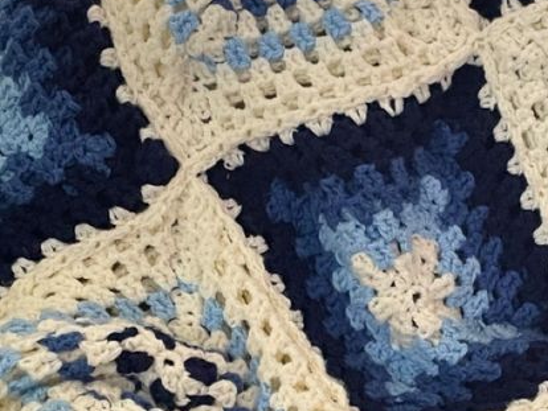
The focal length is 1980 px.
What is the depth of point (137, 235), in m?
1.500
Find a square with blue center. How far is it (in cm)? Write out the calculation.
Pixel: (418, 263)
Opposite edges: (299, 128), (534, 390)
Apparent size = sqrt((534 - 299)^2 + (390 - 128)^2) = 352 px
Actual size: about 27.6 cm
Depth = focal length * actual size / apparent size = 1980 * 27.6 / 352 = 155.2 cm
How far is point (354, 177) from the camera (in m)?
1.550
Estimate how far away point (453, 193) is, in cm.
159.2
